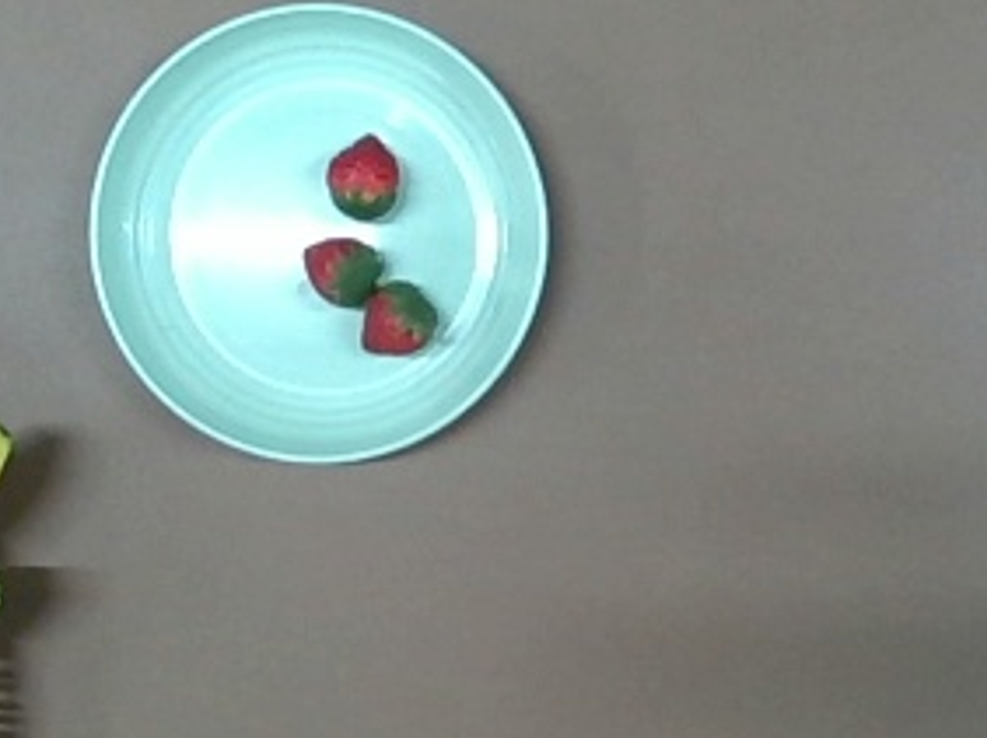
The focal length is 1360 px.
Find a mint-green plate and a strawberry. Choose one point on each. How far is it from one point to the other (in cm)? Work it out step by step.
Mint-green plate: pixel (208, 204), depth ≈ 60.4 cm
Strawberry: pixel (341, 267), depth ≈ 58.0 cm
Gap across the image ≈ 6.9 cm
Depth gap = 60.4 − 58.0 = 2.4 cm
Total distance = √(gap across the image² + depth gap²) = √(6.9² + 2.4²) = 7.3 cm
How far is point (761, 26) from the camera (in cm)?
60.6
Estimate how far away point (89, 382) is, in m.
0.614
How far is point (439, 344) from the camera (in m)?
0.603
